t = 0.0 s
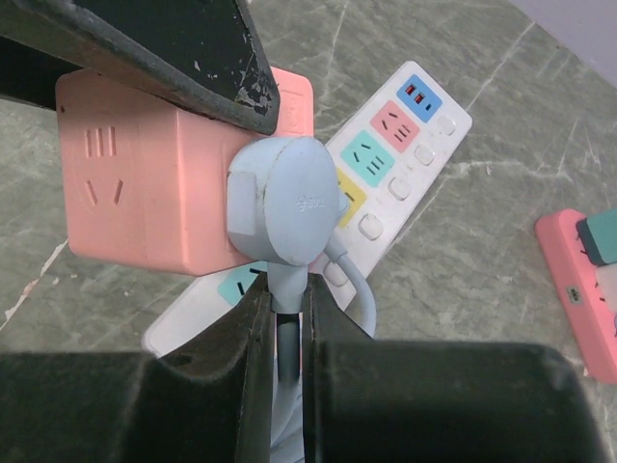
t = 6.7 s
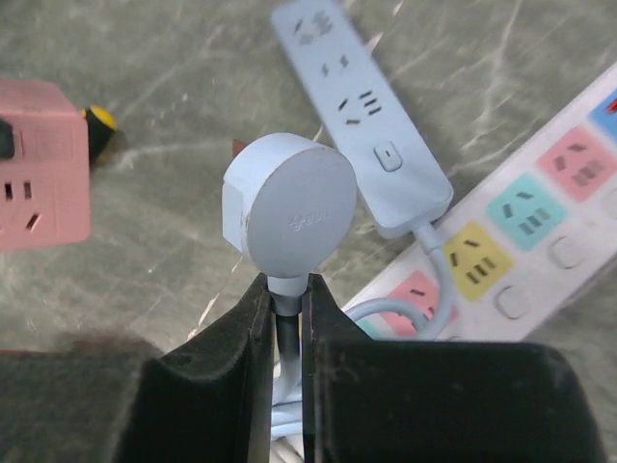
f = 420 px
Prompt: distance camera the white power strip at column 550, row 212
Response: 0.235 m

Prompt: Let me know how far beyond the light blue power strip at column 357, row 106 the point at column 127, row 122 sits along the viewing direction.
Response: 0.053 m

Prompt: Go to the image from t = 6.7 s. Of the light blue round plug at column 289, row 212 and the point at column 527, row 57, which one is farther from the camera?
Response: The point at column 527, row 57

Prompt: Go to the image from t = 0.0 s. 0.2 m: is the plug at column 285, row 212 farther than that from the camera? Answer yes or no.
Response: No

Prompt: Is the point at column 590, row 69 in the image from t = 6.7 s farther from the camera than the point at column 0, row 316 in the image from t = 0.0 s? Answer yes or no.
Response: Yes

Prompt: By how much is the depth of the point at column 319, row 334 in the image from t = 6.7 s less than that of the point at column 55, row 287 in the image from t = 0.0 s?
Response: 0.136 m

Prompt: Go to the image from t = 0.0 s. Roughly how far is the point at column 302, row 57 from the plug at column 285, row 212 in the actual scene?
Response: 0.273 m

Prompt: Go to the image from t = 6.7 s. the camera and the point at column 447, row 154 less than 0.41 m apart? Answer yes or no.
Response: Yes

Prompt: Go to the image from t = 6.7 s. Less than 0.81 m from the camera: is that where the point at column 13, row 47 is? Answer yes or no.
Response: Yes

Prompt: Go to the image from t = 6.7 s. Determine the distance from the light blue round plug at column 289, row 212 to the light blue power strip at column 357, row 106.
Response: 0.169 m

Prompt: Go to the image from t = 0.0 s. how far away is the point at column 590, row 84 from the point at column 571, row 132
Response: 0.103 m

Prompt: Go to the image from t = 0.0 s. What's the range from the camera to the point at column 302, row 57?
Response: 0.343 m

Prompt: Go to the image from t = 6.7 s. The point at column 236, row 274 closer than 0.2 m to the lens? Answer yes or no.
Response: No

